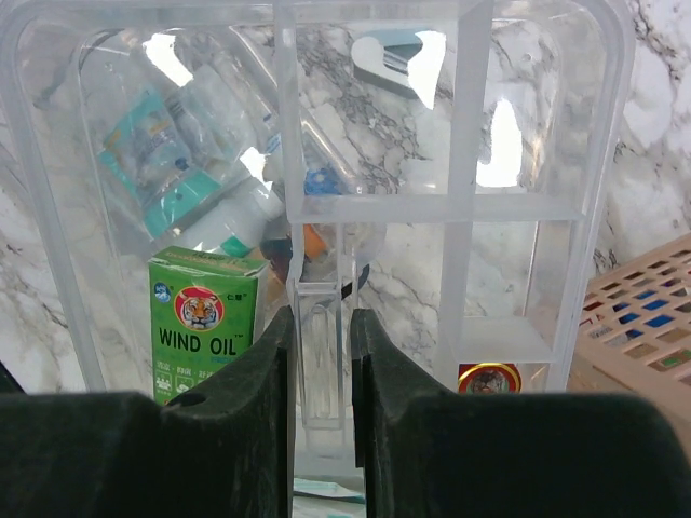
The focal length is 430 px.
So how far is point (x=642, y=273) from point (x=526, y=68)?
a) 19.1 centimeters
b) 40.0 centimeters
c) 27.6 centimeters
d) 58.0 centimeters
a) 19.1 centimeters

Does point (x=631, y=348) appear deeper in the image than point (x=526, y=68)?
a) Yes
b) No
b) No

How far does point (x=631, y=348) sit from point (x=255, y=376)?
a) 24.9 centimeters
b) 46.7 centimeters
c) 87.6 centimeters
a) 24.9 centimeters

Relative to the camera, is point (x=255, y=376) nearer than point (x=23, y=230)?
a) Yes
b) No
a) Yes

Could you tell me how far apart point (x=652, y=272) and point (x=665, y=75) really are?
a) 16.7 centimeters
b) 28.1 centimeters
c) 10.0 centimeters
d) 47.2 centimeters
a) 16.7 centimeters

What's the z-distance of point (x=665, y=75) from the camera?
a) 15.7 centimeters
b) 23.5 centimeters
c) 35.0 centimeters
c) 35.0 centimeters

